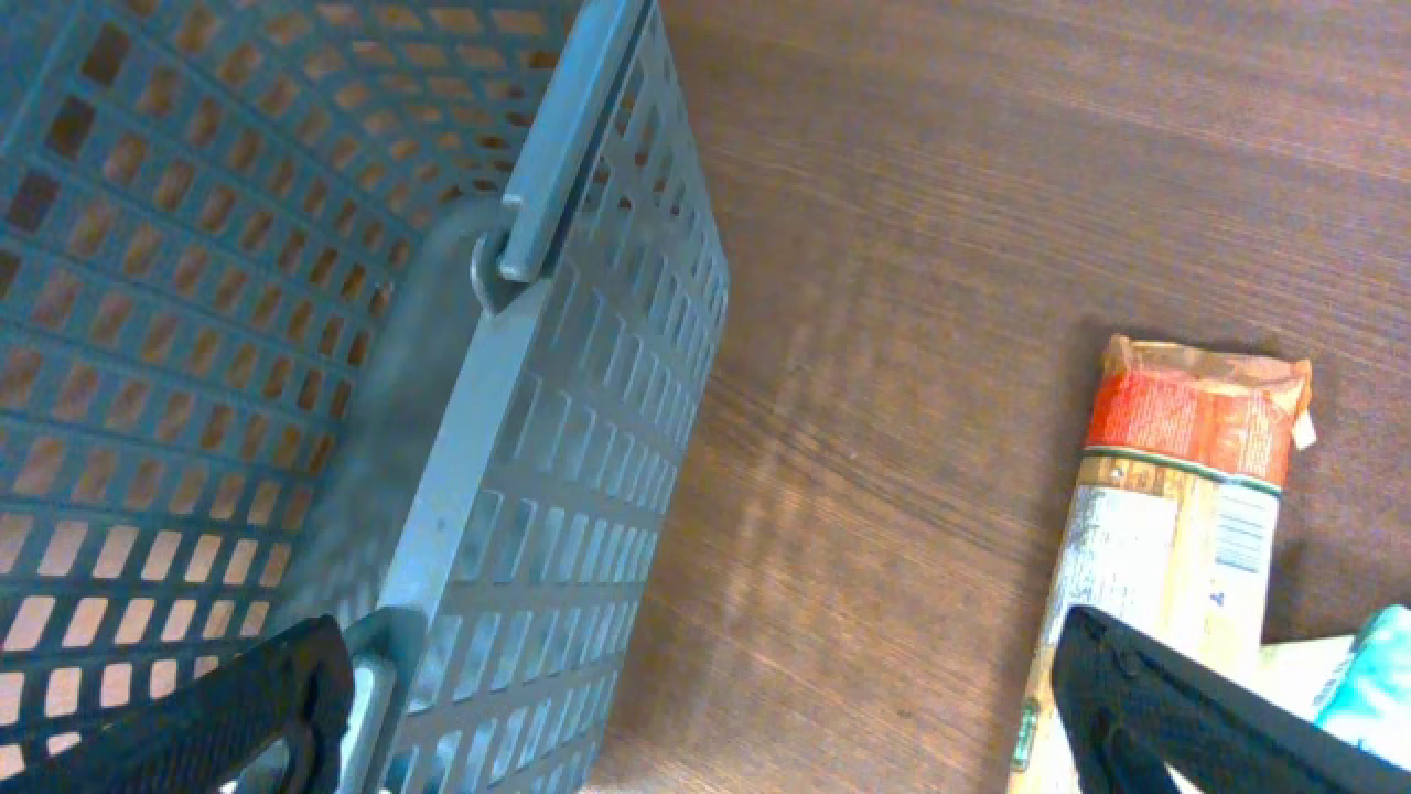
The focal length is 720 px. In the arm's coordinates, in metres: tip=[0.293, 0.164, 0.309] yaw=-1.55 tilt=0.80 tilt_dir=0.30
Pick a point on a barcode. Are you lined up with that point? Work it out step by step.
Barcode: pixel (1246, 508)
Going straight down, the gripper lands at: (867, 634)
Offset right in the picture ≈ 0.178 m
Offset up in the picture ≈ 0.055 m
Picture right, in the arm's axes = (cos(yaw), sin(yaw)) = (cos(-1.55), sin(-1.55)) = (0.021, -1.000)
Picture up, in the arm's axes = (-sin(yaw), cos(yaw)) = (1.000, 0.021)
Move = offset right · picture right + offset up · picture up = 0.178 · (0.021, -1.000) + 0.055 · (1.000, 0.021) = (0.059, -0.177) m
Goal = tip + move = (0.293, 0.164) + (0.059, -0.177) = (0.352, -0.013) m
Length of the move = √(0.059² + (-0.177)²) = 0.187 m
Lined up (within 0.02 m)? 0.187 ≥ 0.02, so no
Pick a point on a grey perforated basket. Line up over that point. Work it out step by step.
Grey perforated basket: pixel (305, 442)
Going straight down, the gripper lands at: (867, 634)
Offset right in the picture ≈ -0.330 m
Offset up in the picture ≈ 0.110 m
Picture right, in the arm's axes = (cos(yaw), sin(yaw)) = (cos(-1.55), sin(-1.55)) = (0.021, -1.000)
Picture up, in the arm's axes = (-sin(yaw), cos(yaw)) = (1.000, 0.021)
Move = offset right · picture right + offset up · picture up = -0.330 · (0.021, -1.000) + 0.110 · (1.000, 0.021) = (0.103, 0.332) m
Goal = tip + move = (0.293, 0.164) + (0.103, 0.332) = (0.396, 0.496) m
Length of the move = √(0.103² + 0.332²) = 0.348 m
Already lined up (within 0.02 m)? 0.348 ≥ 0.02, so no
